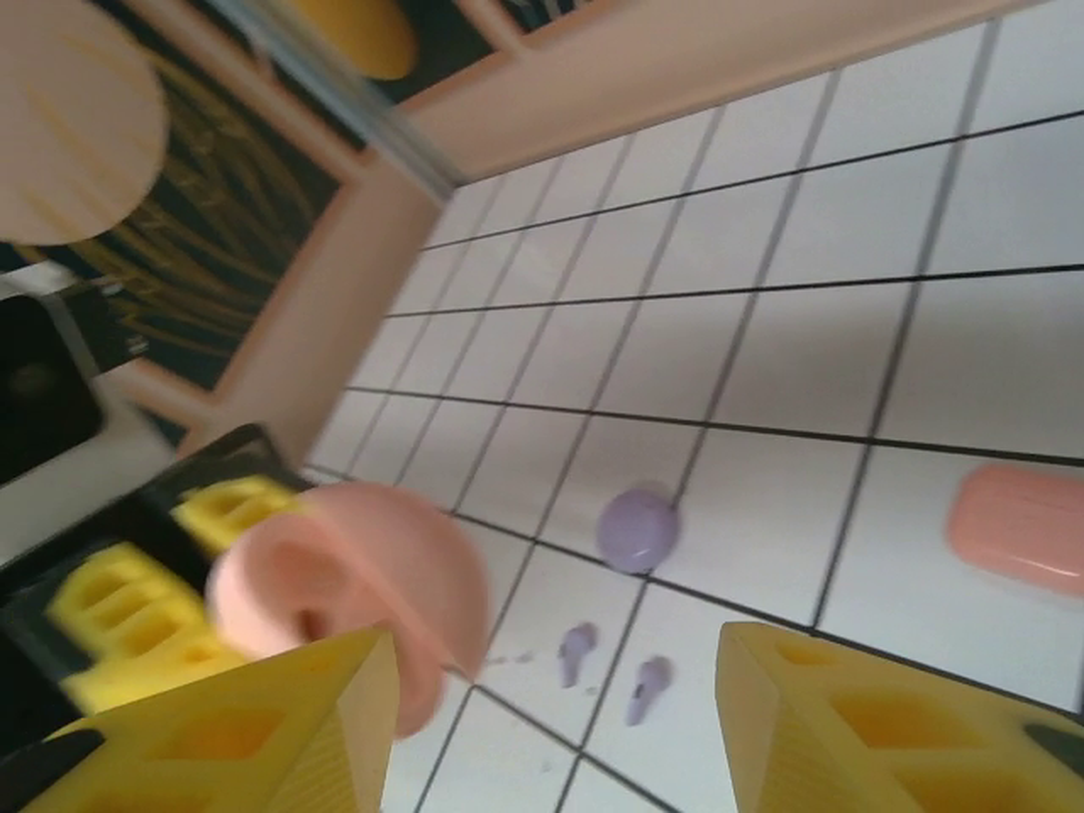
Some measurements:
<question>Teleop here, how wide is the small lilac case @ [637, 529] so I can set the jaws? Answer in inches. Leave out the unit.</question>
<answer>2.1</answer>
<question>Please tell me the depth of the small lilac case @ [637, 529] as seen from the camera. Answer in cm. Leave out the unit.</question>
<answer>38.2</answer>
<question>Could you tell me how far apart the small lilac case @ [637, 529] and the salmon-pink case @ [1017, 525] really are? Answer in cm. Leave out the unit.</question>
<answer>18.1</answer>
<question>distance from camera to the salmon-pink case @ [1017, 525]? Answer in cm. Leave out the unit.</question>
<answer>26.0</answer>
